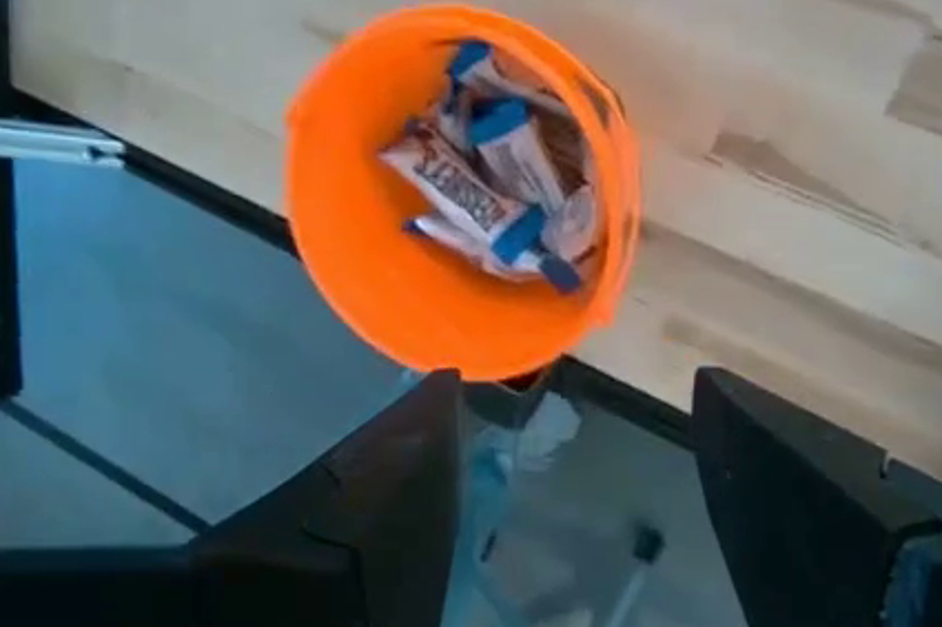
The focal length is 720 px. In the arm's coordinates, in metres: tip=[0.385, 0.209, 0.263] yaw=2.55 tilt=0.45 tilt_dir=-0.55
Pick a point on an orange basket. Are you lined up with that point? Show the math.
Orange basket: pixel (446, 317)
Where the gripper would land: (796, 126)
Offset right in the image ≈ -0.134 m
Offset up in the image ≈ -0.087 m
Image right, in the arm's axes = (cos(yaw), sin(yaw)) = (cos(2.55), sin(2.55)) = (-0.830, 0.558)
Image up, in the arm's axes = (-sin(yaw), cos(yaw)) = (-0.558, -0.830)
Move = offset right · image right + offset up · image up = -0.134 · (-0.830, 0.558) + (-0.087) · (-0.558, -0.830) = (0.160, -0.003) m
New position = tip + move = (0.385, 0.209) + (0.160, -0.003) = (0.545, 0.206) m
Length of the move = √(0.160² + (-0.003)²) = 0.160 m
Lined up (within 0.02 m)? 0.160 ≥ 0.02, so no
